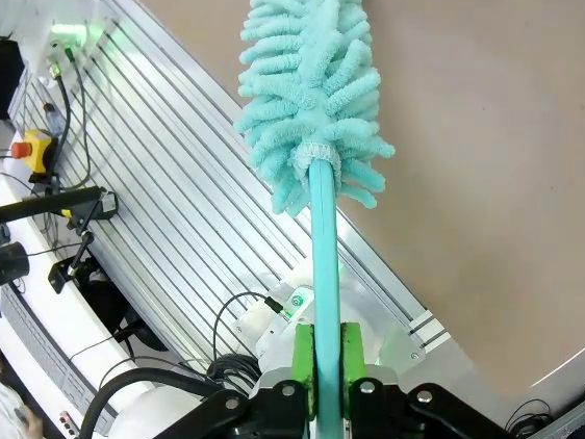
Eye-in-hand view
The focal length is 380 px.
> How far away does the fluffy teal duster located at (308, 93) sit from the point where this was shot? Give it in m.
Around 0.151 metres
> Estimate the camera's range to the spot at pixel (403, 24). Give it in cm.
Around 32.8 centimetres
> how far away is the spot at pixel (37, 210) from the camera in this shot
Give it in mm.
Around 433 millimetres
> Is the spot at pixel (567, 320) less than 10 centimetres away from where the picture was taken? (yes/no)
No
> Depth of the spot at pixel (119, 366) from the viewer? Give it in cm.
Around 62.9 centimetres
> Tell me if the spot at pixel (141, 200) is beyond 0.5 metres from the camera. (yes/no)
Yes
